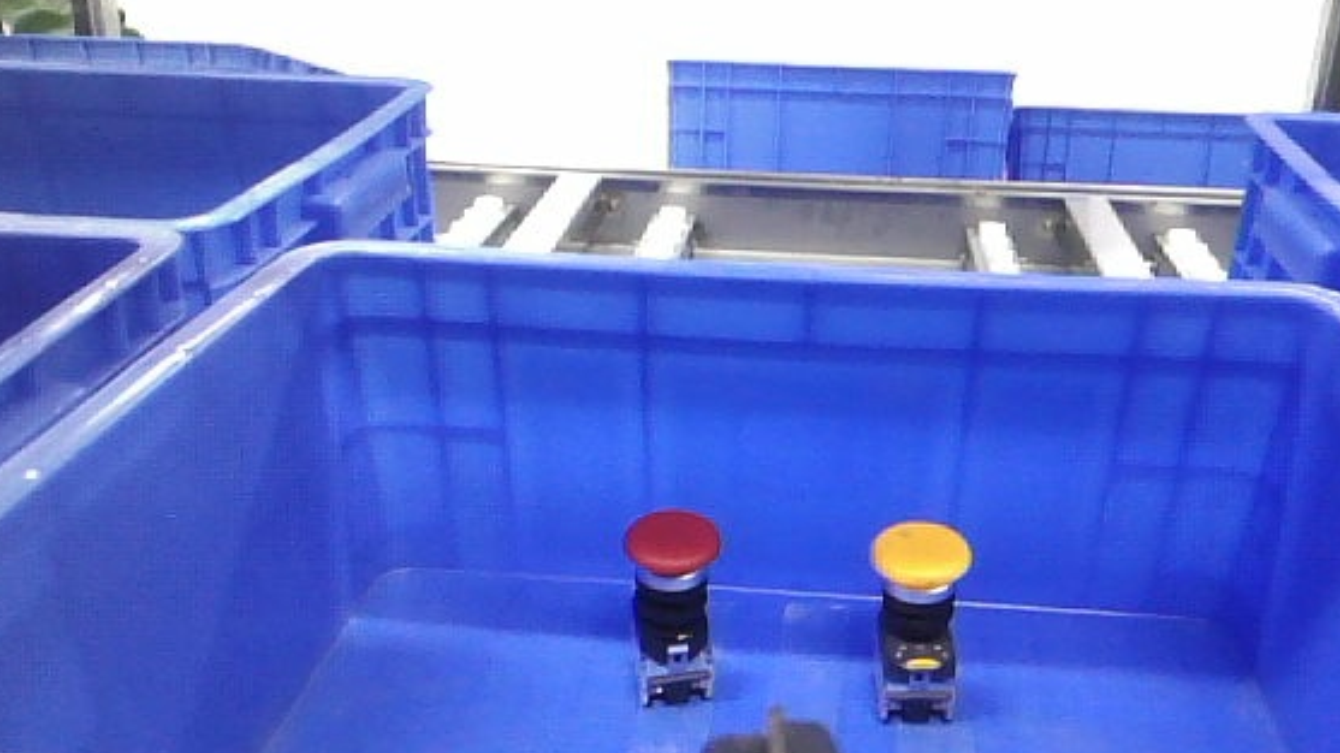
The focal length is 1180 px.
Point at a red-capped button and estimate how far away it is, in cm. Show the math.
Location: (670, 544)
Edges: (626, 543), (720, 543)
Size in the image = 720 - 626 = 94 px
Actual size: about 3.7 cm
Distance = focal length * actual size / size in the image = 1180 * 3.7 / 94 = 46.4 cm
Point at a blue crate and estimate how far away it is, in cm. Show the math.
Location: (787, 119)
Edges: (670, 114), (1007, 127)
Size in the image = sqrt((1007 - 670)^2 + (127 - 114)^2) = 337 px
Actual size: about 41.7 cm
Distance = focal length * actual size / size in the image = 1180 * 41.7 / 337 = 146.0 cm
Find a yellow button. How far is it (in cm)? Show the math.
Location: (922, 556)
Edges: (872, 556), (970, 556)
Size in the image = 970 - 872 = 98 px
Actual size: about 3.7 cm
Distance = focal length * actual size / size in the image = 1180 * 3.7 / 98 = 44.6 cm
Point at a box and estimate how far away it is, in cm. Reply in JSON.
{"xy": [345, 179], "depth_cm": 64.7}
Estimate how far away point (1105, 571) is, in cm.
53.6
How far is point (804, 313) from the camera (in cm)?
48.6
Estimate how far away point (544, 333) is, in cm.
50.1
